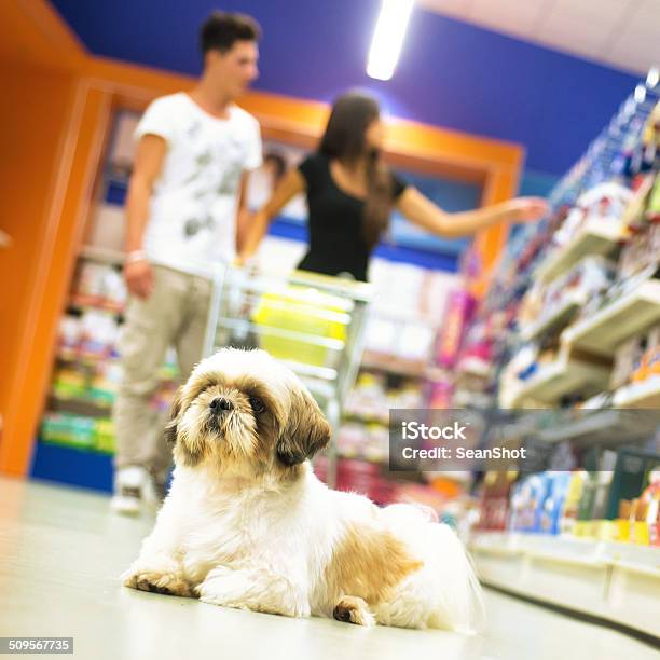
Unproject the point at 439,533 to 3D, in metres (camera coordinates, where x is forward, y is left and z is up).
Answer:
(2.30, -0.24, -0.44)

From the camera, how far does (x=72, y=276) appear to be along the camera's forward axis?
8.57m

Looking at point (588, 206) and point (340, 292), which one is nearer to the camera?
point (340, 292)

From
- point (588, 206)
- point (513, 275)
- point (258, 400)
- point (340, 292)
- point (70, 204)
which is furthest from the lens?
point (70, 204)

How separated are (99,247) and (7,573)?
698 cm

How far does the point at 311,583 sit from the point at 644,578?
62.5 inches

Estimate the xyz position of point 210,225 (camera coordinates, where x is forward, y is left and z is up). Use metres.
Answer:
(4.48, 0.50, 0.44)

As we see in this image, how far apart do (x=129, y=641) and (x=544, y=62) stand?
27.5 ft

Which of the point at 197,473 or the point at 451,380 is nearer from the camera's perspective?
the point at 197,473

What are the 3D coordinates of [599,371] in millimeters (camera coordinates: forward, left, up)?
(4965, -1249, -193)

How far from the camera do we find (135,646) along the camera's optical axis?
1359 millimetres

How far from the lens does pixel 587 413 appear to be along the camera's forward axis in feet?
13.5

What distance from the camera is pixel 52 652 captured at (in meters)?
1.22

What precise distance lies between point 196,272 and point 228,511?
244 cm

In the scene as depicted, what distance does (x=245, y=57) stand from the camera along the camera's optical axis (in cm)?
464

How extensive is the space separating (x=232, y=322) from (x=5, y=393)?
4.71m

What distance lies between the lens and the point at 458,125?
9062mm

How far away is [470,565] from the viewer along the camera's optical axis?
2.33 meters

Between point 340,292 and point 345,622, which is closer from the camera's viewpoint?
point 345,622

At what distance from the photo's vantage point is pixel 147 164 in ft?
14.4

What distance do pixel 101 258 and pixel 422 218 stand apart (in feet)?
14.6

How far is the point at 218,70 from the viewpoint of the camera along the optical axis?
4.57 metres

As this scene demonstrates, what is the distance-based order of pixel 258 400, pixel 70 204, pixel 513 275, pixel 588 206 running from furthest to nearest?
pixel 70 204
pixel 513 275
pixel 588 206
pixel 258 400
